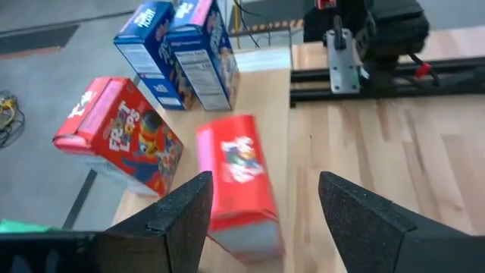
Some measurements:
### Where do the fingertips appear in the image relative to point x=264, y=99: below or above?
The fingertips appear below point x=264, y=99 in the image.

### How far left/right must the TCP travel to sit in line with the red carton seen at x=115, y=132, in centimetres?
Approximately 12.1 centimetres left.

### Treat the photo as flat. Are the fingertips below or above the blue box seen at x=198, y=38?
In the photo, the fingertips are below the blue box seen at x=198, y=38.

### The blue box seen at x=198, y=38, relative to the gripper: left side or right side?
Left!

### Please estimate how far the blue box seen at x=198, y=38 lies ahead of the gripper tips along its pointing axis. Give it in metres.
Something like 0.163 metres.

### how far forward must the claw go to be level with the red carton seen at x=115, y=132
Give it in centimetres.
Roughly 10.1 centimetres ahead of the tips.

